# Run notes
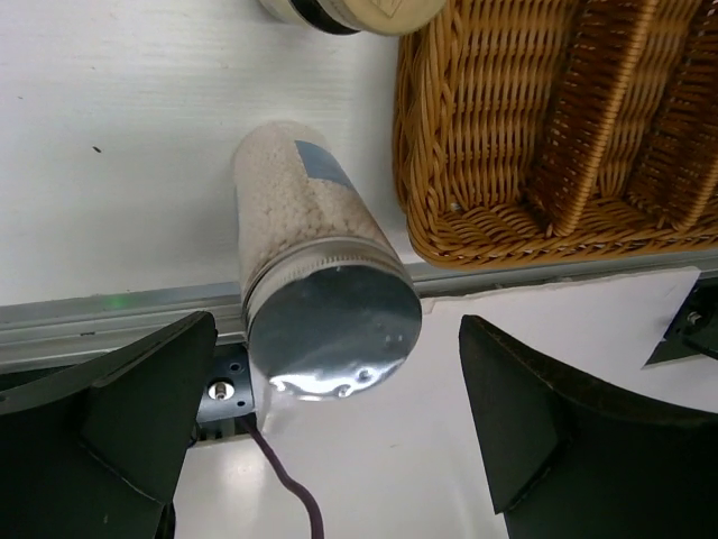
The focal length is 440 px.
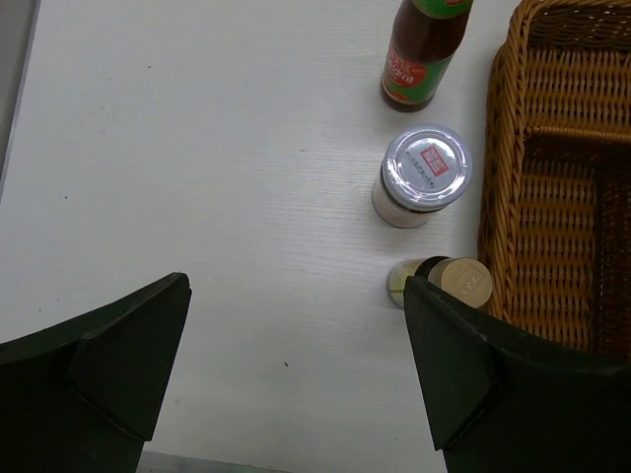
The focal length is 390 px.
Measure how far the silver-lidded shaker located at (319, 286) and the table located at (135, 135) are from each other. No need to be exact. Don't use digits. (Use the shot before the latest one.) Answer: seventeen centimetres
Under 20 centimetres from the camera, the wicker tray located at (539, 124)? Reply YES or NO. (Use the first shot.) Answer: NO
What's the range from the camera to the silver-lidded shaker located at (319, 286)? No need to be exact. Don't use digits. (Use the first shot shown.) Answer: thirteen centimetres
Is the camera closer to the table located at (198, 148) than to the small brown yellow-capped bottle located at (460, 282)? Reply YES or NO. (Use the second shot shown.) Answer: NO
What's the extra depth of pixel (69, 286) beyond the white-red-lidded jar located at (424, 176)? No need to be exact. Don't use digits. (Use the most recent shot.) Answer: eleven centimetres
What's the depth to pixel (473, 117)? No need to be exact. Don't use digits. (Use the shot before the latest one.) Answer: twenty-six centimetres
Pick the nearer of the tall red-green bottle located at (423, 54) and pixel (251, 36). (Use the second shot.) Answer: the tall red-green bottle located at (423, 54)
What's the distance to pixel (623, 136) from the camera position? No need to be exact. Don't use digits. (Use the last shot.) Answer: twenty-nine centimetres
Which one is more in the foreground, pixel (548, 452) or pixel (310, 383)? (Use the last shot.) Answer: pixel (548, 452)
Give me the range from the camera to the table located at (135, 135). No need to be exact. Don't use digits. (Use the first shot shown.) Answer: twenty-three centimetres
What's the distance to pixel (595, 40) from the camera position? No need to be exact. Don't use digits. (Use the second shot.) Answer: thirty-five centimetres
